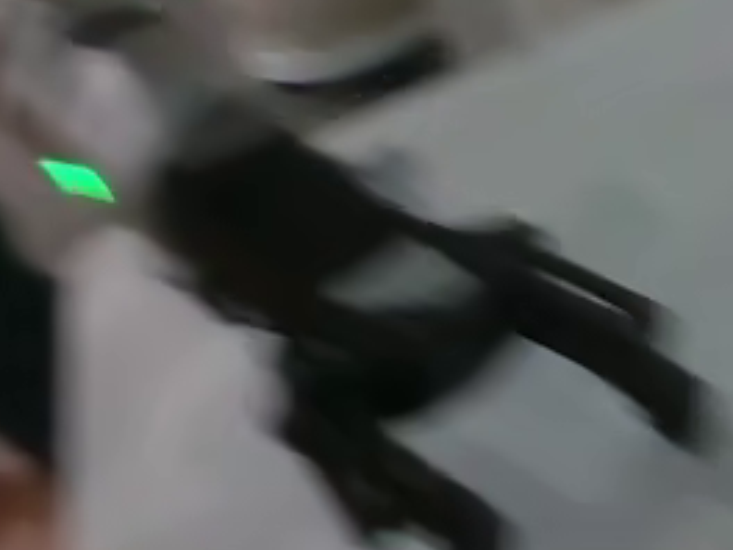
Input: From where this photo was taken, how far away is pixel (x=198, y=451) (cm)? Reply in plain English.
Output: In this image, the depth of pixel (x=198, y=451) is roughly 62.9 cm.
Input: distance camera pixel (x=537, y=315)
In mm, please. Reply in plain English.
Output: Pixel (x=537, y=315) appears at a camera distance of 468 mm.
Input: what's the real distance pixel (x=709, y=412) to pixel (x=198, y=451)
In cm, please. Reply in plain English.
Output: Going straight from pixel (x=709, y=412) to pixel (x=198, y=451) covers 19.9 cm.
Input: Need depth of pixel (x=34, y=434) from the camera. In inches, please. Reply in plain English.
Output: The depth of pixel (x=34, y=434) is 57.8 in.
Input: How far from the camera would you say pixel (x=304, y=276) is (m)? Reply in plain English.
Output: The range from the camera to pixel (x=304, y=276) is 0.465 m.
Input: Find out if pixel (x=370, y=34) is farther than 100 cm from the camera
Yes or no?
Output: Yes
